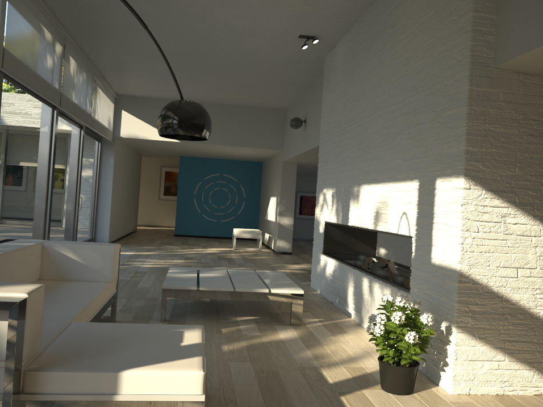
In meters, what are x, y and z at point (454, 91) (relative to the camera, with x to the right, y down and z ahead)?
(1.14, -0.70, 3.12)

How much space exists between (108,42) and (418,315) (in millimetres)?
5508

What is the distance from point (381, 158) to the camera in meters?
4.32

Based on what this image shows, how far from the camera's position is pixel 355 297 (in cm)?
478

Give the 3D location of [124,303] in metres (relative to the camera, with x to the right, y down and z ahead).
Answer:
(-1.41, 0.97, 4.88)

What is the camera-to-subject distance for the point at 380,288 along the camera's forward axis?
4162 millimetres

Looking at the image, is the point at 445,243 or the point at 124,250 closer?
the point at 445,243

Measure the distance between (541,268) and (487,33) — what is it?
1453mm

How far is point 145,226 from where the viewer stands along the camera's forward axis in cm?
1734

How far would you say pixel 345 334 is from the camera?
13.9ft

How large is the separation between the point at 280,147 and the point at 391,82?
21.1ft

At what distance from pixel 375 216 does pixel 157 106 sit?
7.00 m

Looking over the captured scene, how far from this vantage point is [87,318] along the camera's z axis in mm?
3066

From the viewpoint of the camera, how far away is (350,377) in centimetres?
316

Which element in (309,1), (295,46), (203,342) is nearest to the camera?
(203,342)

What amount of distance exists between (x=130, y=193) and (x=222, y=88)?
200 inches

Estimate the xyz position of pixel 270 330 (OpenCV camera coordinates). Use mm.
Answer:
(-7, 1056, 4222)

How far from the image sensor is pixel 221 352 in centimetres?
351

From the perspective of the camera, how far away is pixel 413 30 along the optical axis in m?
3.81

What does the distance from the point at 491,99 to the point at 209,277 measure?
9.85 feet

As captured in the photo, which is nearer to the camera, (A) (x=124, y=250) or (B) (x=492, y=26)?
(B) (x=492, y=26)

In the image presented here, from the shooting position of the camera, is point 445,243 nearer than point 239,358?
Yes

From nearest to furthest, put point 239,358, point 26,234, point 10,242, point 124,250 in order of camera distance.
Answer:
point 239,358, point 10,242, point 26,234, point 124,250
